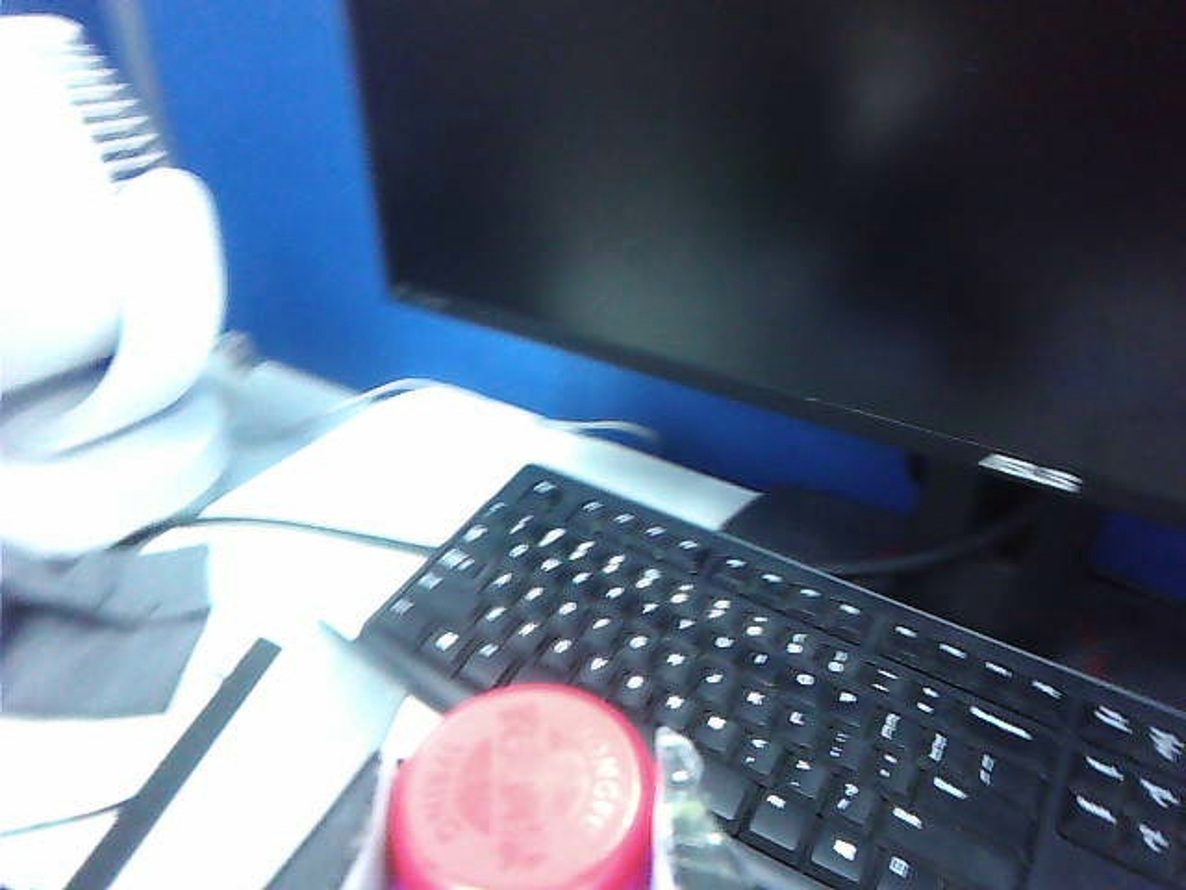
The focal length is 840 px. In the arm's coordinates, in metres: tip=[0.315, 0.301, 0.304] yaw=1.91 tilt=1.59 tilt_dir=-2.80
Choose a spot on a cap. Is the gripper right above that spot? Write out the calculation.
Cap: at (521, 787)
Spot straight below the gripper: (525, 770)
Error right in the image ~ 0.001 m
Error up in the image ~ -0.007 m
Image right, in the arm's axes = (cos(yaw), sin(yaw)) = (cos(1.91), sin(1.91)) = (-0.333, 0.943)
Image up, in the arm's axes = (-sin(yaw), cos(yaw)) = (-0.943, -0.333)
Move = error right * image right + error up * image up = 0.001 * (-0.333, 0.943) + (-0.007) * (-0.943, -0.333) = (0.006, 0.003) m
Target = tip + move = (0.315, 0.301) + (0.006, 0.003) = (0.321, 0.304) m
Length of the move = sqrt(0.006**2 + 0.003**2) = 0.007 m
Lined up (within 0.02 m)? 0.007 < 0.02, so yes
